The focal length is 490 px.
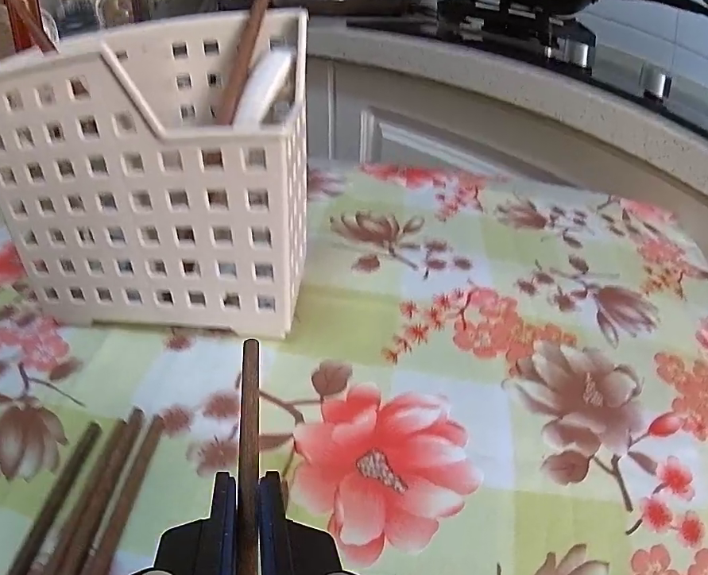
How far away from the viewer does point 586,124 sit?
43.5cm

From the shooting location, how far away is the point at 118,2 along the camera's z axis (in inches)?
118.34

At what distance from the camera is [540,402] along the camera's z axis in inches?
8.79

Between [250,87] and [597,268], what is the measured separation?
26.4 cm

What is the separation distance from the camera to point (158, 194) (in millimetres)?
194

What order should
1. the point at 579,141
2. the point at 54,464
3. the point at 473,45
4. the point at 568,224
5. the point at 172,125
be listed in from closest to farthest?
the point at 54,464, the point at 172,125, the point at 568,224, the point at 579,141, the point at 473,45

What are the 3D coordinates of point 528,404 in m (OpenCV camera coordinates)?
(0.085, 0.052, 0.221)

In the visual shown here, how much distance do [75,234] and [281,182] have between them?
10.4 centimetres

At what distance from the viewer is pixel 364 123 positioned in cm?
70.0

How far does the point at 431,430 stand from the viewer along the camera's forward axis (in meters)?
0.205

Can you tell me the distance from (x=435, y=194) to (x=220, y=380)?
25.1cm

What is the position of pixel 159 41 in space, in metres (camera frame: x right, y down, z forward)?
(-0.093, -0.134, 0.221)

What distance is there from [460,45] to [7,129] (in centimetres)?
55.4

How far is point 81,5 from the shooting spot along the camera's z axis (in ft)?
10.499

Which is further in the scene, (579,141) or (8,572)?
(579,141)

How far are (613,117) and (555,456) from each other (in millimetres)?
360

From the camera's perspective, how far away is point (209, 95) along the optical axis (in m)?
0.239

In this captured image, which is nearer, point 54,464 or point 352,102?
point 54,464

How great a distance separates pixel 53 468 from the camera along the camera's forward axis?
168 millimetres

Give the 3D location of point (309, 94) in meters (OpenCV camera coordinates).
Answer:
(-0.058, -0.313, 0.752)

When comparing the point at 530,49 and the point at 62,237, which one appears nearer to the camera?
the point at 62,237

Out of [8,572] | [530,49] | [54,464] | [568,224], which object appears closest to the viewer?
[8,572]

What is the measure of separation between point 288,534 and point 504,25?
805 mm
